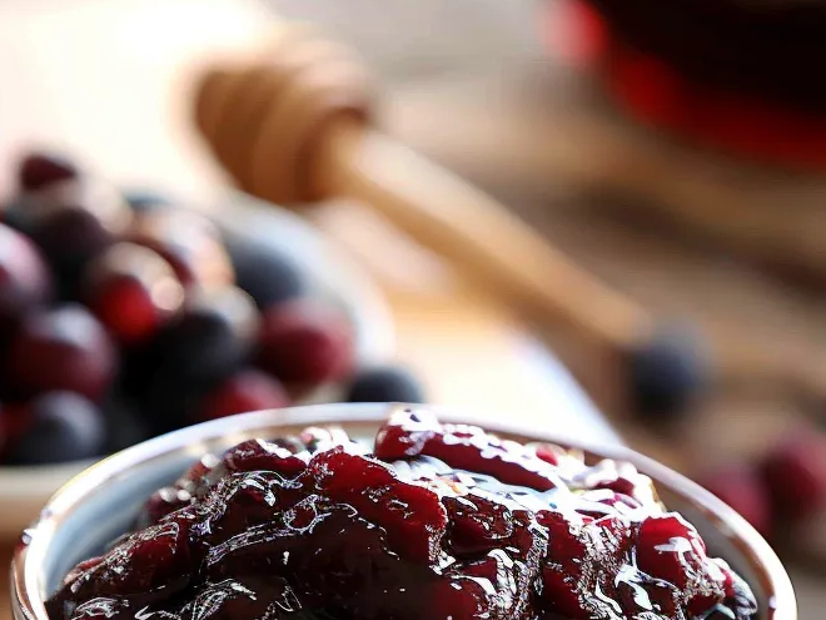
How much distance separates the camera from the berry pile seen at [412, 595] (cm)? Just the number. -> 30.0
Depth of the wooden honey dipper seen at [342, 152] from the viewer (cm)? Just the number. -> 55.1
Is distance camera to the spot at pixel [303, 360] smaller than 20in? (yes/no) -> yes
